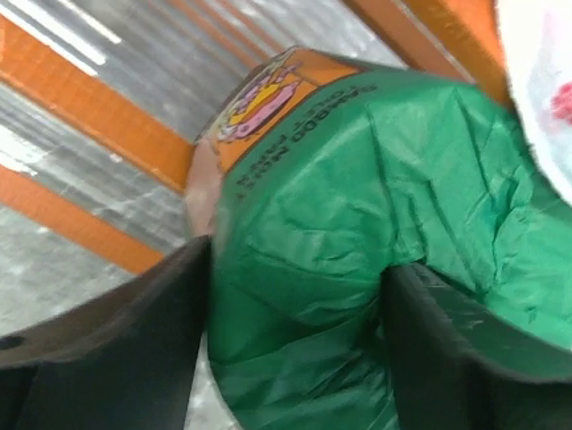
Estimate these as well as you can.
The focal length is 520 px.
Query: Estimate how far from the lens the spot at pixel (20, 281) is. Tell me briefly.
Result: I'd estimate 334 mm.
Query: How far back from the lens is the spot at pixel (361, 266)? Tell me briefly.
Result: The depth is 113 mm.
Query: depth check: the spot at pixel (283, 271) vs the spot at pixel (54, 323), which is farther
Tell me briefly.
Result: The spot at pixel (283, 271), by depth.
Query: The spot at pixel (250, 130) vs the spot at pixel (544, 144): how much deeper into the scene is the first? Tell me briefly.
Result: The spot at pixel (250, 130) sits 29 mm further back.
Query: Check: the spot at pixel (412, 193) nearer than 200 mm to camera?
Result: Yes
